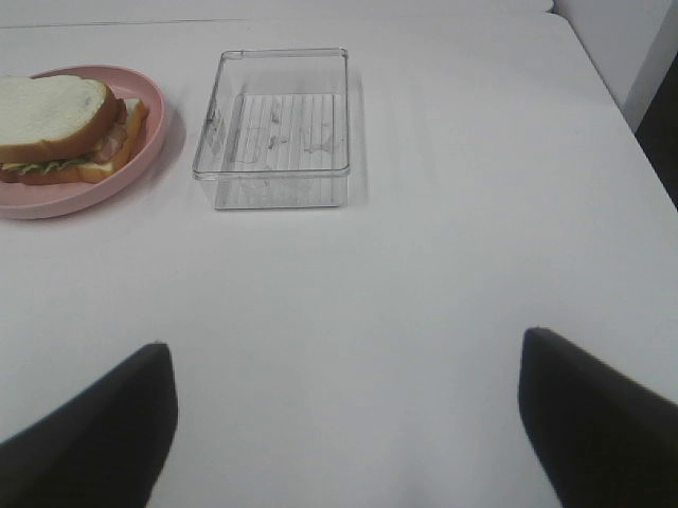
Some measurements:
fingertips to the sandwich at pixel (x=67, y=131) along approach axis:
37.1 cm.
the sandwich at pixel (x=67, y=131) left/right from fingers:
22.9 cm to the left.
